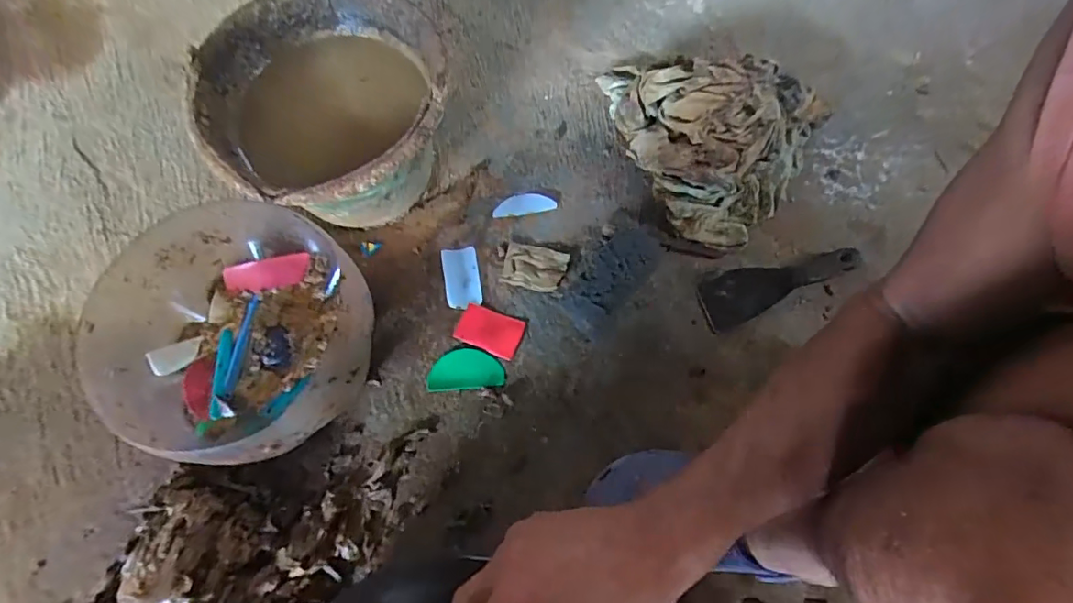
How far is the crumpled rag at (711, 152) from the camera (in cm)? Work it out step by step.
Endpoints: (607, 110), (829, 110)
Actual span ≈ 27.5 cm
Apparent span = 829 − 607 = 222 px
Focal length ≈ 520 px
Distance from the camera = focal length × actual span / apparent span = 520 × 27.5 / 222 = 64.4 cm
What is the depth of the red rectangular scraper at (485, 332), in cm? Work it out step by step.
Endpoints: (460, 316), (520, 342)
Actual span ≈ 7.6 cm
Apparent span = √((520 − 460)² + (342 − 316)²) = 65 px
Distance from the camera = focal length × actual span / apparent span = 520 × 7.6 / 65 = 60.8 cm
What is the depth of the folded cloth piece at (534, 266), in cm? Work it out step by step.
Endpoints: (498, 251), (568, 267)
Actual span ≈ 8.6 cm
Apparent span = √((568 − 498)² + (267 − 251)²) = 72 px
Distance from the camera = focal length × actual span / apparent span = 520 × 8.6 / 72 = 62.1 cm
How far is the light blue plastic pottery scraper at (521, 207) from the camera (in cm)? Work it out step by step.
Endpoints: (492, 213), (557, 203)
Actual span ≈ 8.3 cm
Apparent span = √((557 − 492)² + (213 − 203)²) = 66 px
Distance from the camera = focal length × actual span / apparent span = 520 × 8.3 / 66 = 65.4 cm
